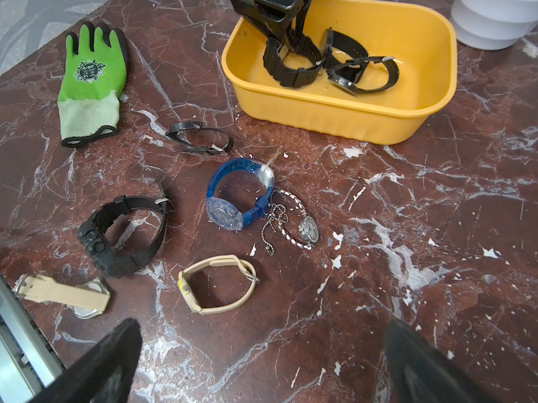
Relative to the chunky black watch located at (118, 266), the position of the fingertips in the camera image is lower.
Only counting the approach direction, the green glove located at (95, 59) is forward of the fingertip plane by 14.2 inches.
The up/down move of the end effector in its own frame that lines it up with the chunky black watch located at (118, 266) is 2.8 inches down.
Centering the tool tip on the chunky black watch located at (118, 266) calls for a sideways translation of 5.2 inches to the left.
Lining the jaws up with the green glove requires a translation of 10.1 inches to the left and 3.3 inches up.
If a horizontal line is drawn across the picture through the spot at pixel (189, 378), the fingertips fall above it.
